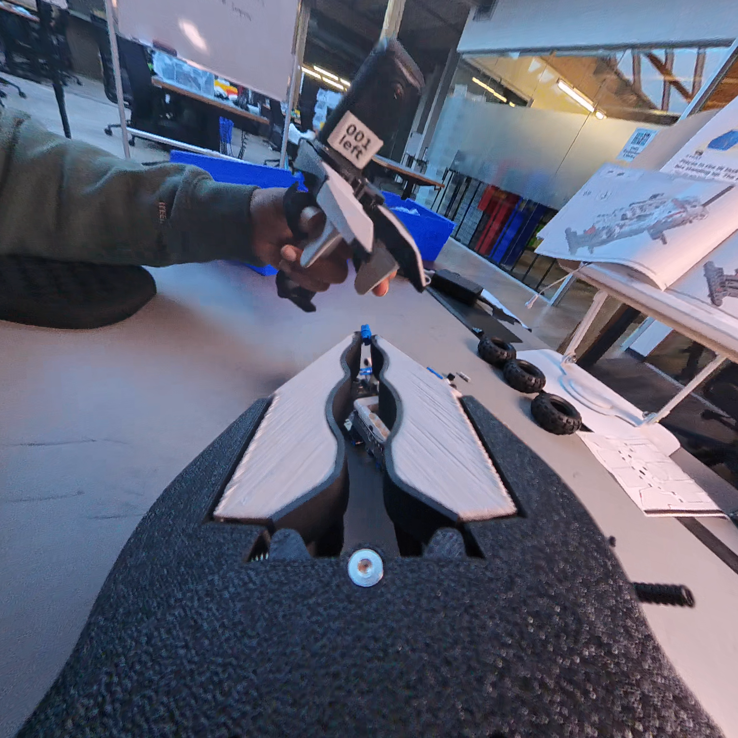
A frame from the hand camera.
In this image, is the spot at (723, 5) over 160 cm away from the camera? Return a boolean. true
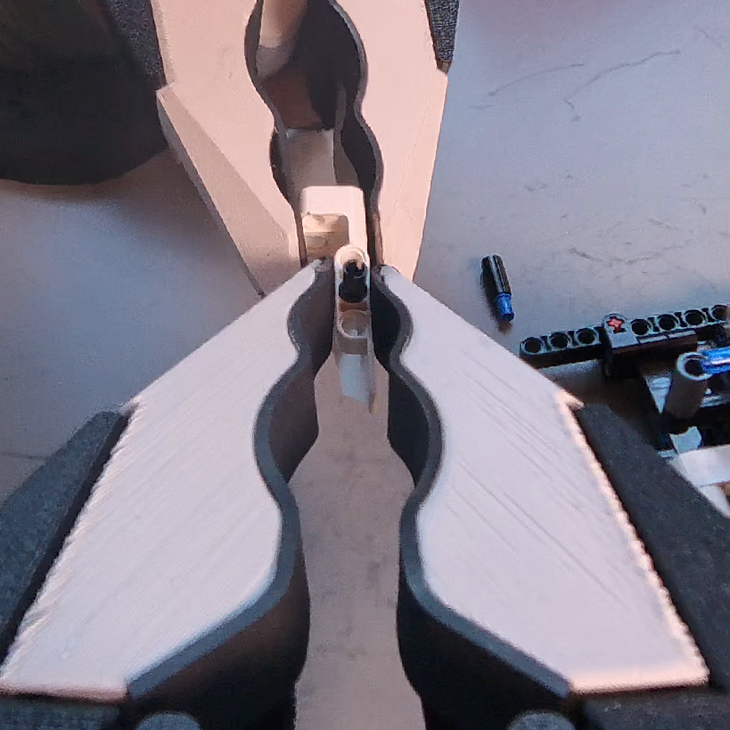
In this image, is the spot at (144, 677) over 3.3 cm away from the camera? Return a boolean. true
